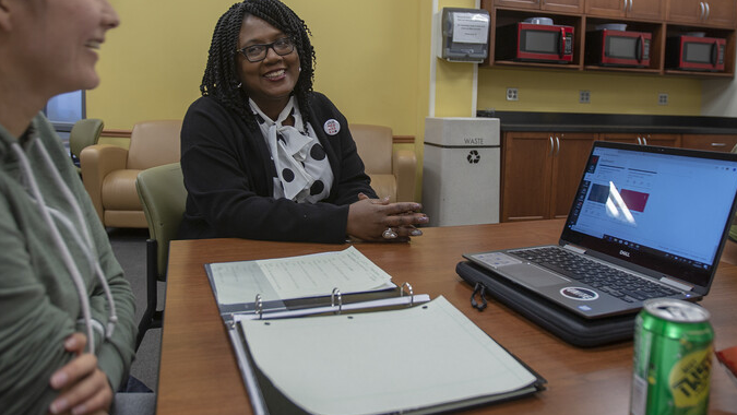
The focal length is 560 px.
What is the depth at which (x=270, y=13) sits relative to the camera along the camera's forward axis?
179 cm

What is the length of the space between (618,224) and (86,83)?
95 centimetres

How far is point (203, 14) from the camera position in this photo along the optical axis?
4.54m

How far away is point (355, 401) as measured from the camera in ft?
1.99

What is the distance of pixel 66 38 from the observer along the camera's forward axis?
0.72 meters

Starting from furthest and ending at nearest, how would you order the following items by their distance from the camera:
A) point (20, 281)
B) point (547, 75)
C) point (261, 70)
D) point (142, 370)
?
point (547, 75) > point (142, 370) > point (261, 70) > point (20, 281)

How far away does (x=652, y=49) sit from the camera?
4916 millimetres

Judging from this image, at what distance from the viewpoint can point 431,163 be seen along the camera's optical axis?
4.45 meters

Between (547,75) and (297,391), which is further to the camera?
(547,75)

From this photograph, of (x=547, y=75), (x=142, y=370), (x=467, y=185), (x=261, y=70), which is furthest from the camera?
(x=547, y=75)

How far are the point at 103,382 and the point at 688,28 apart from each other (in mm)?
5819

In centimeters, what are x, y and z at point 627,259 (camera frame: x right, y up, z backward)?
(47, -9, -104)

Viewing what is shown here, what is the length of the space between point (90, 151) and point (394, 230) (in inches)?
133

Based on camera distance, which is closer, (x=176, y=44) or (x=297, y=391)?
(x=297, y=391)

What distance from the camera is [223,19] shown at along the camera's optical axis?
1.82 meters

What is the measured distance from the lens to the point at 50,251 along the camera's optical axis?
73cm

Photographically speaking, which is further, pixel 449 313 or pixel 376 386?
pixel 449 313

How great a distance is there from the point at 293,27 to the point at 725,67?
4.85 m

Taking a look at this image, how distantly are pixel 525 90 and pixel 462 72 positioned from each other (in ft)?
2.69

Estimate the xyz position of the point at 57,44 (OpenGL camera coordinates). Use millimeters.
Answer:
(-399, 210, -714)

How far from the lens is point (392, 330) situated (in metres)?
0.79

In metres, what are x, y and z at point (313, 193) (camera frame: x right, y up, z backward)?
(-0.18, 0.05, -1.83)

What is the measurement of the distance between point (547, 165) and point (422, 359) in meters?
3.97
